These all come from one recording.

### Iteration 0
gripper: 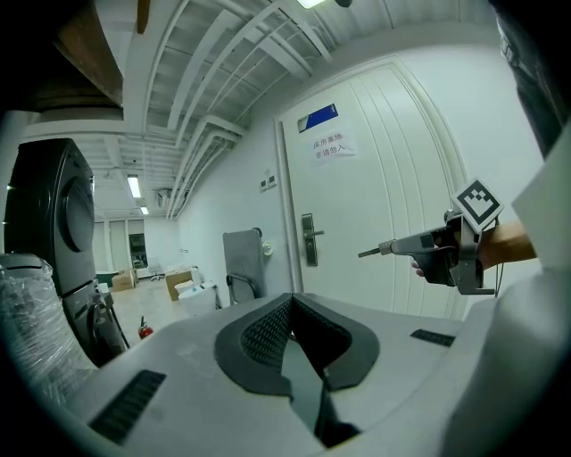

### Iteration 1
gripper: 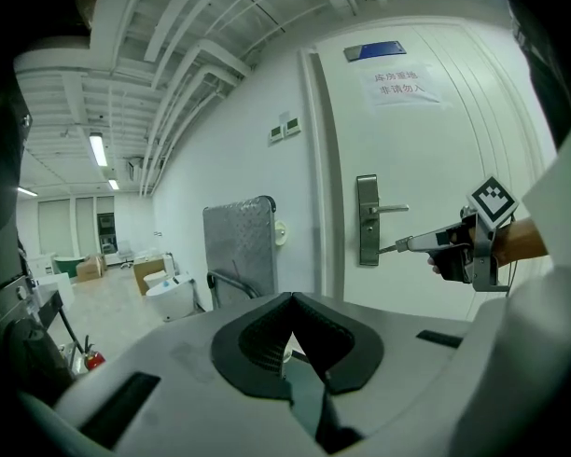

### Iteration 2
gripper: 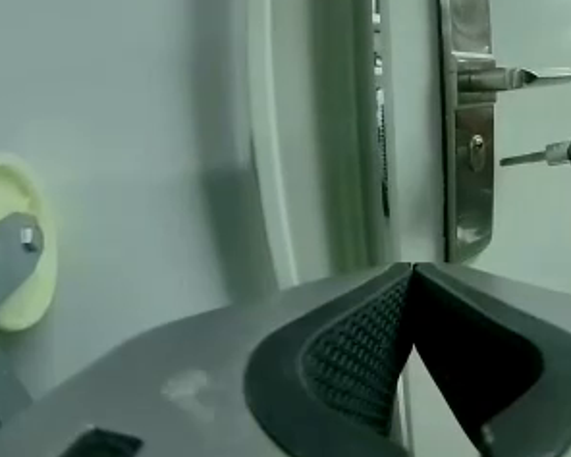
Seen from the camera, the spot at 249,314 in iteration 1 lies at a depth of 7.5 cm.
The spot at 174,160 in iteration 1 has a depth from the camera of 191.9 cm.
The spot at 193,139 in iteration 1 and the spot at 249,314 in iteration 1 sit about 206.6 cm from each other.
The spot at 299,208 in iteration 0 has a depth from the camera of 87.8 cm.
